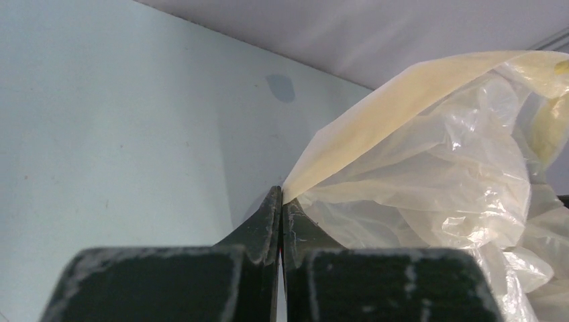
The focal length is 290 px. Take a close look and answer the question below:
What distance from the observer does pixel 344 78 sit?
0.677m

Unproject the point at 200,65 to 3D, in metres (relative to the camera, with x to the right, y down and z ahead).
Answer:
(-0.127, -0.144, 0.429)

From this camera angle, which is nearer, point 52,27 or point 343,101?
point 52,27

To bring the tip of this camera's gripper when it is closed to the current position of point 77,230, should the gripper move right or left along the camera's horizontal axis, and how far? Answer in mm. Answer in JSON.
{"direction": "left", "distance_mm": 197}

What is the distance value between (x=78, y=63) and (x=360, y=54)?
0.493 meters

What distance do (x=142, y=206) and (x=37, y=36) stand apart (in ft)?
0.712

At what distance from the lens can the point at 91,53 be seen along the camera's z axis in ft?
1.110

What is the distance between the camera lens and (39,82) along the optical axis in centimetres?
29.7

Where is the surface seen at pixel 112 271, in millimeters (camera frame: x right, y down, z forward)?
(-20, 12, 32)

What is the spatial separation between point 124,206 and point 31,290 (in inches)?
3.82

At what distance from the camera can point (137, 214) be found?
0.308 meters

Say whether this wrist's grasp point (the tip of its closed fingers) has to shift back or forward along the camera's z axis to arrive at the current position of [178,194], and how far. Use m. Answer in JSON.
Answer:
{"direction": "forward", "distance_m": 0.192}

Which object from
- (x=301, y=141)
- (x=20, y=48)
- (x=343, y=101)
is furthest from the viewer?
(x=343, y=101)

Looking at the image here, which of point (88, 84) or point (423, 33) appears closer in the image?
point (88, 84)

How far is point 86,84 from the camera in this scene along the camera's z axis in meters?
0.323

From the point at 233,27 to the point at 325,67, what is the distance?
0.733 ft

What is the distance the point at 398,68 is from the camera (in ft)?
2.208

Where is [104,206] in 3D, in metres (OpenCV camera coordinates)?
(-0.185, 0.045, 0.292)

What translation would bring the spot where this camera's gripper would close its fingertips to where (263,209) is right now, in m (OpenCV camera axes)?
(-0.007, 0.001, -0.038)

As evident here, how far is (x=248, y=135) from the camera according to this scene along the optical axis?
1.426ft

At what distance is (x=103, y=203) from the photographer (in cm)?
29.3

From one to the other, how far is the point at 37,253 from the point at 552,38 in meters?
0.990

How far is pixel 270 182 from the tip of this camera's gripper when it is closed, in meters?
0.279

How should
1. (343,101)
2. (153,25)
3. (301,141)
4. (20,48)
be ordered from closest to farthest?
(20,48), (153,25), (301,141), (343,101)

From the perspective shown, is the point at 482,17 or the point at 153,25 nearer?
the point at 153,25

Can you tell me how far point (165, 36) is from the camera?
1.340 feet

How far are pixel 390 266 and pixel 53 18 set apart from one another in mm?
442
